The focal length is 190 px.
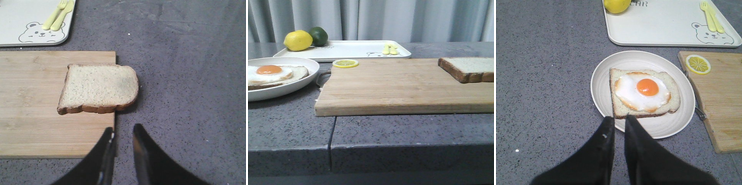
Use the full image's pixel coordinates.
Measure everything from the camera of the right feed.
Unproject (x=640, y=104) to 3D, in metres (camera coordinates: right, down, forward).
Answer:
(0.038, 0.036, 0.332)

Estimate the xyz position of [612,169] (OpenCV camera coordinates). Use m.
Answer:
(-0.010, 0.127, 0.282)

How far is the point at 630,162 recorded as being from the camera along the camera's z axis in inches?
3.64

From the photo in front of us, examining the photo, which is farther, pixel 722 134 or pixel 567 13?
pixel 567 13

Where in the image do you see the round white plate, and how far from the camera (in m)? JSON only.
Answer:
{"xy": [602, 81], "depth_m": 0.369}

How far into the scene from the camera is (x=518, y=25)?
438 mm

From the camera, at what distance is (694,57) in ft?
1.438

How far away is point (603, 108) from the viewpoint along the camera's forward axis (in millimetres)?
332

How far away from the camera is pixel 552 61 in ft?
1.276

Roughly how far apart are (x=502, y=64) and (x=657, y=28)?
0.377 metres

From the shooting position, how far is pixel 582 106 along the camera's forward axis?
33.8cm

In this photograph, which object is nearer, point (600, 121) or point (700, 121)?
point (600, 121)

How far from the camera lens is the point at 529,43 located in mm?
409

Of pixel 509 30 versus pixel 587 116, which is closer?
pixel 587 116

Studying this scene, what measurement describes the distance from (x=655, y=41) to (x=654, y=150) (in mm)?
432

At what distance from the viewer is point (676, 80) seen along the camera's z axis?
0.392m

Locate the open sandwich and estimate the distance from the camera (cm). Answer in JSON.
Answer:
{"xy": [644, 92], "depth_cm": 34.5}

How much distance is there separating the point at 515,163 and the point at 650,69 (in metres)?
0.293

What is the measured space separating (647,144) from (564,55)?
360 mm
